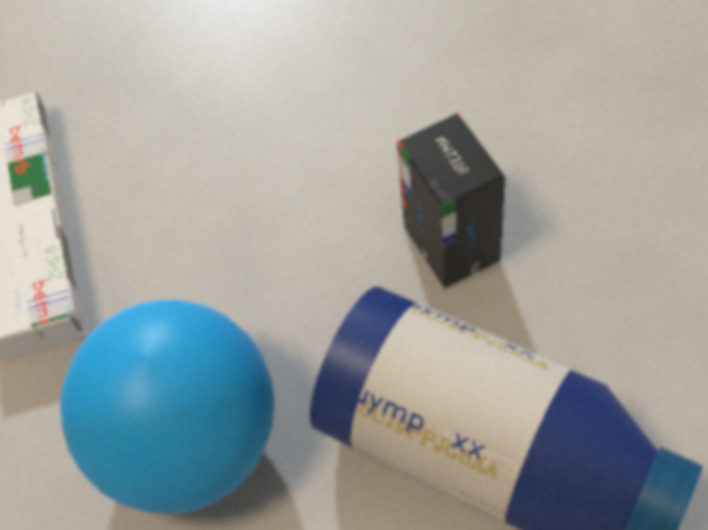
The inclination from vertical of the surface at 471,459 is 41°.
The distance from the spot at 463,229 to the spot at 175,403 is 11.5cm.
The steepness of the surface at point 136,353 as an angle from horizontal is 7°.
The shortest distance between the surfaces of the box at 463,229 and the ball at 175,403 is 7.1cm.
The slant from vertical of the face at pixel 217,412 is 42°.
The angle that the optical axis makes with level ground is 59°.
